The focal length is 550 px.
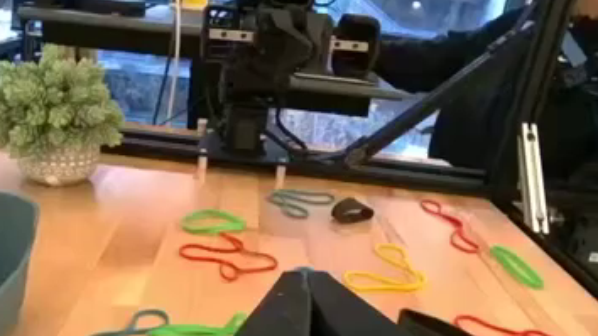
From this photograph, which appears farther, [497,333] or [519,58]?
[519,58]

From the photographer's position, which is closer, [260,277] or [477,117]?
[260,277]

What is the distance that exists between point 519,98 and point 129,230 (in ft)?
1.613

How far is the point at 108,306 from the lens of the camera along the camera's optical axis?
1.324 feet

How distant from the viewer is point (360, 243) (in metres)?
0.594

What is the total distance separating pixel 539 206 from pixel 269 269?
354 millimetres

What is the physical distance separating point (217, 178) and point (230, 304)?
11.74 inches

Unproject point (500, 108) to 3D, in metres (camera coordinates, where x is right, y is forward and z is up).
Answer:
(0.256, 0.738, 0.074)

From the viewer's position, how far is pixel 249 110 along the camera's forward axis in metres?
0.726

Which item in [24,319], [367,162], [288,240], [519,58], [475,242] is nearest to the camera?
[24,319]

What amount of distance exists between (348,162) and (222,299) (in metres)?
0.369

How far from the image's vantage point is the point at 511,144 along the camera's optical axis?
0.731 meters

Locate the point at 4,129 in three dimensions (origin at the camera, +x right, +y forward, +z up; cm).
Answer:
(-30.6, 54.0, 4.1)

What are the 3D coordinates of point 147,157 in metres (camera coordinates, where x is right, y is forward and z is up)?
(-0.210, 0.741, 0.014)

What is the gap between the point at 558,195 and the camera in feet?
2.325

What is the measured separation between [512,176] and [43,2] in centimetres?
78.6

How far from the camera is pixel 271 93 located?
0.711 metres

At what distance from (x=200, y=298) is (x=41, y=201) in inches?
9.39

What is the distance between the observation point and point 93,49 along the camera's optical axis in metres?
0.928

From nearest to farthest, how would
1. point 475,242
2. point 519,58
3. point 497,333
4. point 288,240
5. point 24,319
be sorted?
point 24,319 → point 497,333 → point 288,240 → point 475,242 → point 519,58

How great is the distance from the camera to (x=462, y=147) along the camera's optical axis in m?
0.848

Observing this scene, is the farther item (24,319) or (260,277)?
(260,277)

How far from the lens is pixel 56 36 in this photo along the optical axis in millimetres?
884
